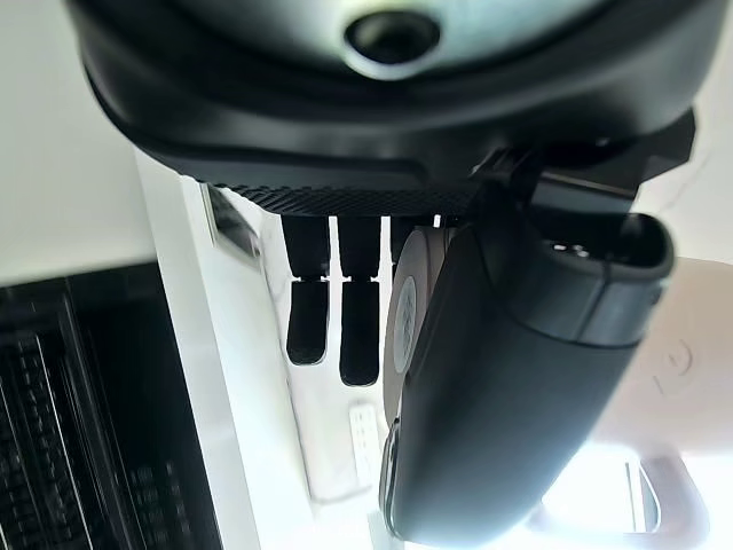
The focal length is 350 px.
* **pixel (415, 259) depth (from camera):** 104 millimetres.
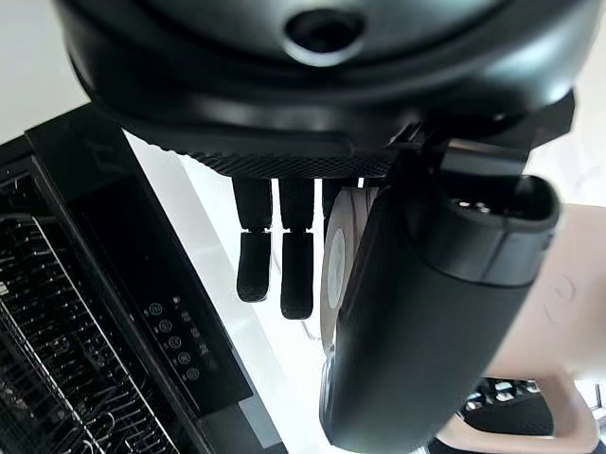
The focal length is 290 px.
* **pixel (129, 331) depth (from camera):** 344 millimetres.
